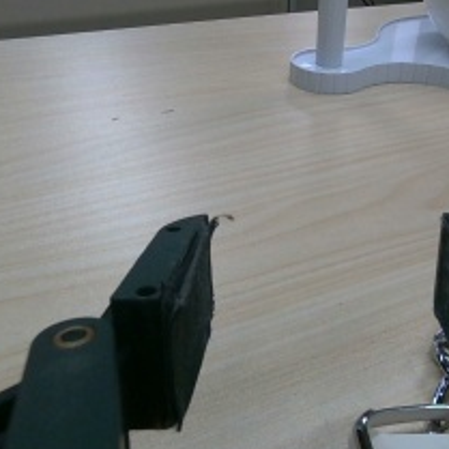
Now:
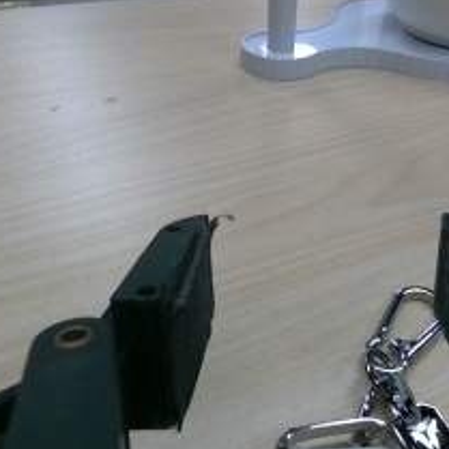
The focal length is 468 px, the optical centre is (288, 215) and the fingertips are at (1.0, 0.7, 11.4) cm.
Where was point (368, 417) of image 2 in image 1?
[443, 405]
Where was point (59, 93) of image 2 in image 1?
[119, 105]
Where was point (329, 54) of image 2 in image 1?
[376, 69]
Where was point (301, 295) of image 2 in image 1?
[363, 290]
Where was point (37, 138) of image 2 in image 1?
[99, 144]
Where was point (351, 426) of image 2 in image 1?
[428, 412]
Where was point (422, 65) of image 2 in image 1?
out of view
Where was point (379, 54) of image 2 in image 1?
[425, 69]
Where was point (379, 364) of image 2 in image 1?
out of view
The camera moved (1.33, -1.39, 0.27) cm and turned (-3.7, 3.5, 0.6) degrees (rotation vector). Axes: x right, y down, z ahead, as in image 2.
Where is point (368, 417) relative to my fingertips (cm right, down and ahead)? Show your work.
Match in image 1: (443, 405)
Lens distortion: small
Corrected for the turn = (443, 405) rotated by (3.7, -3.5, -0.6) degrees = (410, 366)
Disparity in y = 366 - 417 = -51 px
Pixels from centre = 366 - 215 = 151 px
Depth = (focal length * move down - pixels from centre * move ahead) / disparity = (468 * (-1.39) - 151 * 0.27) / (-51) = (-650.52 - 40.77) / (-51) = -691.29 / (-51) = 13.6 cm
Right of the camera = (x - centre x) * depth / focal length = (368 - 288) * 13.6 / 468 = 2.3 cm
Down from the camera = (y - centre y) * depth / focal length = (417 - 215) * 13.6 / 468 = 5.9 cm
Offset = (right, down, depth) - fingertips = (2.3, 5.9, 13.6) - (1.0, 0.7, 11.4) = (1.3, 5.2, 2.2) cm
Between the fingers? no
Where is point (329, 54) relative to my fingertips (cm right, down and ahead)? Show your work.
Match in image 1: (376, 69)
Lens distortion: small
Corrected for the turn = (376, 69) rotated by (3.7, -3.5, -0.6) degrees = (347, 36)
Disparity in x = 347 - 329 = 18 px
Pixels from centre = 347 - 288 = 59 px
Depth = (focal length * move right - pixels from centre * move ahead) / disparity = (468 * 1.33 - 59 * 0.27) / 18 = (622.44 - 15.93) / 18 = 606.51 / 18 = 33.7 cm
Right of the camera = (x - centre x) * depth / focal length = (329 - 288) * 33.7 / 468 = 3.0 cm
Down from the camera = (y - centre y) * depth / focal length = (54 - 215) * 33.7 / 468 = -11.6 cm
Offset = (right, down, depth) - fingertips = (3.0, -11.6, 33.7) - (1.0, 0.7, 11.4) = (2.0, -12.3, 22.3) cm
Between the fingers? no
